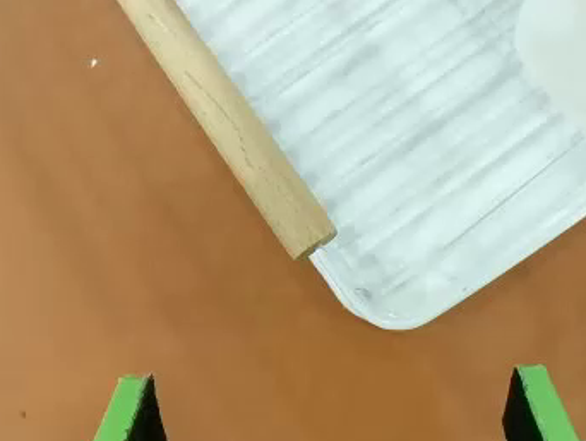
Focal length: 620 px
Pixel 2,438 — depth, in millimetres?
Its depth is about 321 millimetres.
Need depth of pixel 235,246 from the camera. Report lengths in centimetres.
30.7 centimetres.
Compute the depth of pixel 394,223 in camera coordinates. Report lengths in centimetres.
29.0 centimetres, roughly.
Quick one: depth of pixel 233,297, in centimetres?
Its depth is about 30.4 centimetres.
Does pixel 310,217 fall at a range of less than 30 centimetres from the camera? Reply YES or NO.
YES
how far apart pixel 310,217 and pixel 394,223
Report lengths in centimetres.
approx 13.5 centimetres
